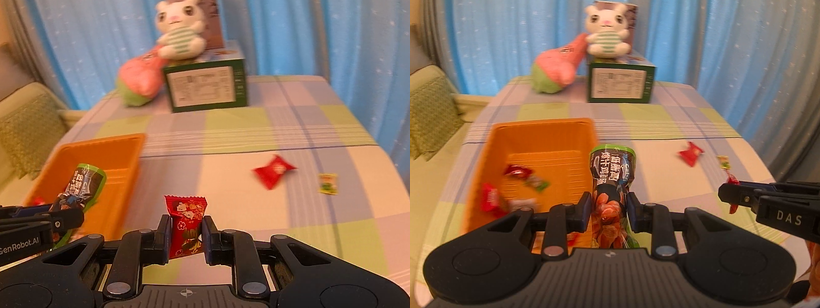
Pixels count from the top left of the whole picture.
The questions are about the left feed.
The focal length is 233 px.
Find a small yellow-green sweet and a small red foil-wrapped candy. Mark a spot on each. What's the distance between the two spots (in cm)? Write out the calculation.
Small yellow-green sweet: at (328, 183), depth ≈ 33.0 cm
Small red foil-wrapped candy: at (187, 224), depth ≈ 14.0 cm
Gap across the image ≈ 23.2 cm
Depth gap = 33.0 - 14.0 = 19.0 cm
Straight-line distance = √(gap across the image² + depth gap²) = √(23.2² + 19.0²) = 30.0 cm
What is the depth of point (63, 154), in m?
0.460
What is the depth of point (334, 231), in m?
0.273
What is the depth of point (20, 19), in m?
0.994
